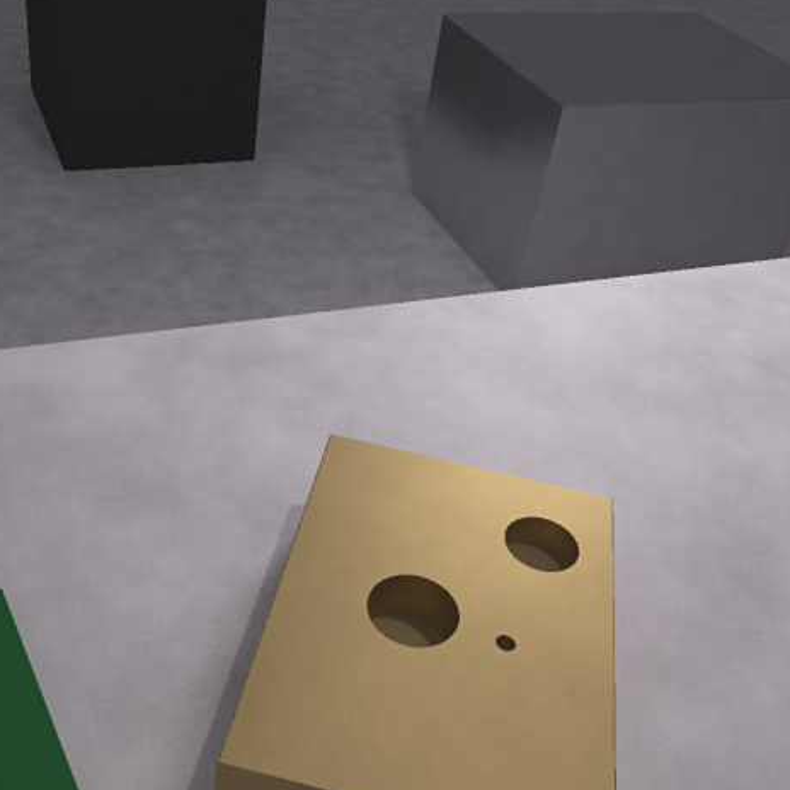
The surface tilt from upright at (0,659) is 90°.
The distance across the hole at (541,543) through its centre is 2 centimeters.
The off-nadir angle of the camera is 53°.
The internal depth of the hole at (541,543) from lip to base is 1 centimeter.
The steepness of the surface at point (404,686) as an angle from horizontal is 0°.
